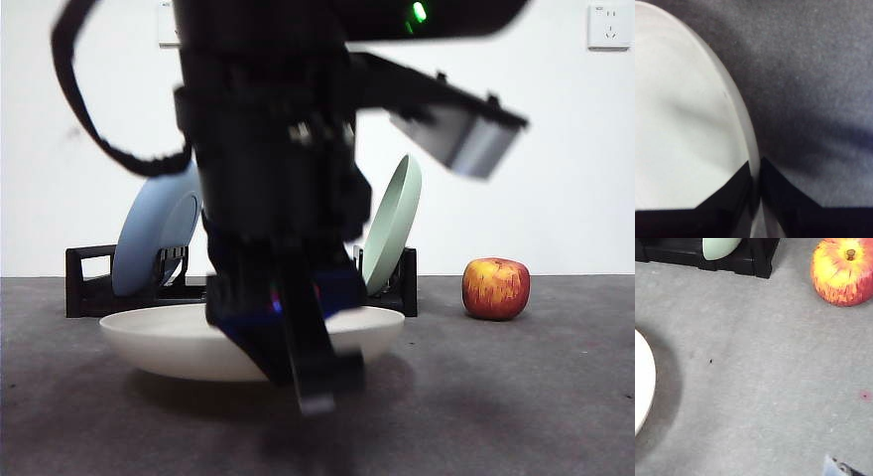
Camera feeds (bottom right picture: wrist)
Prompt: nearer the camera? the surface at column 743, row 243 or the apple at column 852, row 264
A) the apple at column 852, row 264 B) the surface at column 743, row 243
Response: A) the apple at column 852, row 264

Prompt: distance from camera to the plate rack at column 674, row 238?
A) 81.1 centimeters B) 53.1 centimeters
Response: B) 53.1 centimeters

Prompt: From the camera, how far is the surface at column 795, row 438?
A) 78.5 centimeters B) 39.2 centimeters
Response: B) 39.2 centimeters

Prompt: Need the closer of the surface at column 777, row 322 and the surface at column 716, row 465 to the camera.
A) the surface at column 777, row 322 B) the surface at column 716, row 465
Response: B) the surface at column 716, row 465

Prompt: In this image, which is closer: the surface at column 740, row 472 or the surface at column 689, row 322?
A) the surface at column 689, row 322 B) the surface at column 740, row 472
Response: B) the surface at column 740, row 472

